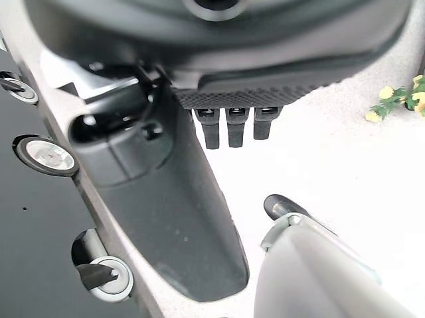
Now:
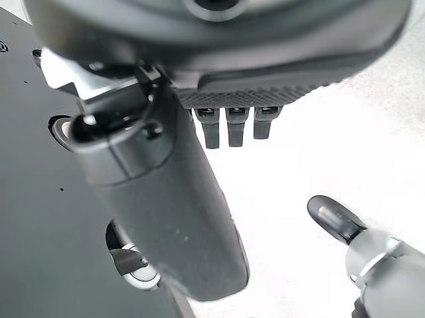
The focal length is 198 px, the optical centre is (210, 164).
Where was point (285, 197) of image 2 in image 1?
[244, 198]
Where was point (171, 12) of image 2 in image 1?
on the gripper
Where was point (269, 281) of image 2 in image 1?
hidden
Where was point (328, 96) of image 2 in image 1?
hidden
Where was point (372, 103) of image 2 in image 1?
[310, 108]
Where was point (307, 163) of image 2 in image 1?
[260, 166]
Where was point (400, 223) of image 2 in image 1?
[342, 214]
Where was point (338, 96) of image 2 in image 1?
hidden
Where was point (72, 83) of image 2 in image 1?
on the gripper
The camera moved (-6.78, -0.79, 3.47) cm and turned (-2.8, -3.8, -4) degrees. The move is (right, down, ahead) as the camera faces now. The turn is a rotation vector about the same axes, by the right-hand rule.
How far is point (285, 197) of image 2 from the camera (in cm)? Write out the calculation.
Same point in image 1: (244, 198)
Lens distortion: small
Corrected for the turn = (244, 198) rotated by (2.8, 3.8, 4) degrees = (255, 191)
Disparity in x = 255 − 285 = -30 px
Pixels from centre = 255 − 210 = 45 px
Depth = (focal length × move right − pixels from centre × move ahead) / disparity = (198 × (-6.78) − 45 × 3.47) / (-30) = (-1342.44 − 156.15) / (-30) = -1498.59 / (-30) = 50.0 cm
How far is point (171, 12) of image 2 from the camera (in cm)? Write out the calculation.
Same point in image 1: it moves with the camera, so can't triangulate
Depth by eye ≈ 4.1 cm
